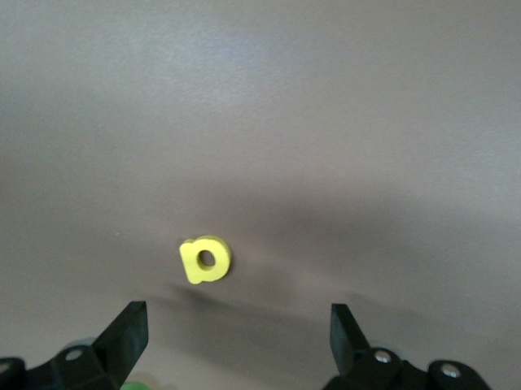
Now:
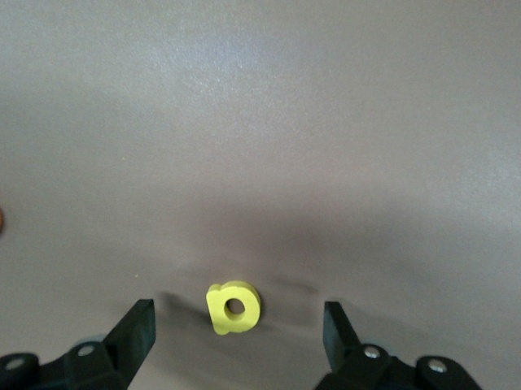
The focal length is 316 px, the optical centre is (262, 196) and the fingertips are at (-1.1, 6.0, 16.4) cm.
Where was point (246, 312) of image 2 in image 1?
[216, 263]
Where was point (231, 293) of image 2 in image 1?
[203, 245]
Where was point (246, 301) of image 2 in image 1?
[216, 252]
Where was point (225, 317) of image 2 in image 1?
[198, 267]
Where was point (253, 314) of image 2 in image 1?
[223, 264]
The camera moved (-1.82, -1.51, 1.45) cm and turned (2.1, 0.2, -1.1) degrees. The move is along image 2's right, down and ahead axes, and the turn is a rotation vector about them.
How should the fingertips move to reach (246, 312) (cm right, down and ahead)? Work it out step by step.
Same point in image 1: (216, 263)
Lens distortion: small
Without the rotation = (216, 263) rotated by (-2.1, -0.2, 1.1) degrees = (213, 274)
Disparity in y = 274 - 312 = -38 px
Pixels from centre = 274 - 196 = 78 px
Depth = (focal length * move down - pixels from centre * move ahead) / disparity = (316 * (-1.51) - 78 * 1.45) / (-38) = (-477.16 - 113.1) / (-38) = -590.26 / (-38) = 15.5 cm
Right of the camera = (x - centre x) * depth / focal length = (246 - 262) * 15.5 / 316 = -0.8 cm
Down from the camera = (y - centre y) * depth / focal length = (312 - 196) * 15.5 / 316 = 5.7 cm
From the fingertips = (right, down, depth) - fingertips = (-0.8, 5.7, 15.5) - (-1.1, 6.0, 16.4) = (0.3, -0.3, -0.9) cm
Between the fingers? yes
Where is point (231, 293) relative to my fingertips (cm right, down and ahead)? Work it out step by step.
Same point in image 1: (203, 245)
Lens distortion: small
Without the rotation = (203, 245) rotated by (-2.1, -0.2, 1.1) degrees = (200, 256)
Disparity in y = 256 - 293 = -37 px
Pixels from centre = 256 - 196 = 60 px
Depth = (focal length * move down - pixels from centre * move ahead) / disparity = (316 * (-1.51) - 60 * 1.45) / (-37) = (-477.16 - 87) / (-37) = -564.16 / (-37) = 15.2 cm
Right of the camera = (x - centre x) * depth / focal length = (231 - 262) * 15.2 / 316 = -1.5 cm
Down from the camera = (y - centre y) * depth / focal length = (293 - 196) * 15.2 / 316 = 4.7 cm
From the fingertips = (right, down, depth) - fingertips = (-1.5, 4.7, 15.2) - (-1.1, 6.0, 16.4) = (-0.4, -1.3, -1.2) cm
Between the fingers? maybe
